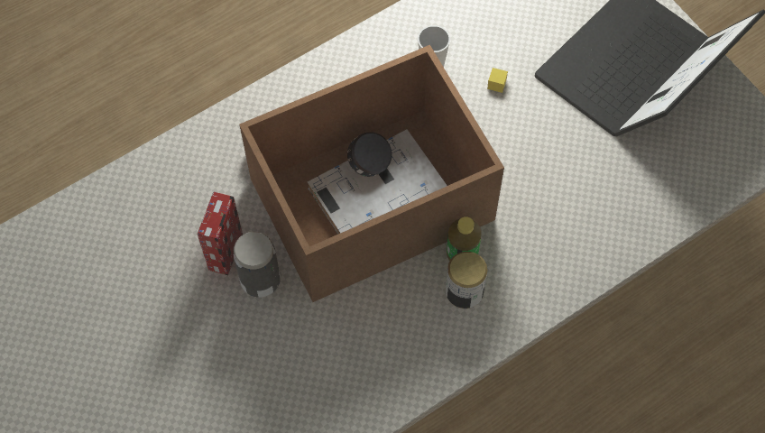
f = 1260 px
Input: Where along the depth axis is the can located at (369,154), counting from the camera, in meters? Answer in a sentence.
Output: The estimated depth of the can located at (369,154) from the camera is 2.48 meters.
Input: how far away is the block located at (497,79) from the camera in this shot
[meters] Answer in a sentence.
Output: In camera coordinates, the block located at (497,79) has a depth of 2.61 meters.
Input: How far does the camera sit from the jar located at (256,264), in meters? Answer in a sentence.
Output: The jar located at (256,264) sits 2.31 meters from the camera.
Input: What's the camera's distance to the surface at (714,172), in meters? Answer in a sentence.
Output: By my estimate, the surface at (714,172) is 2.55 meters from the camera.
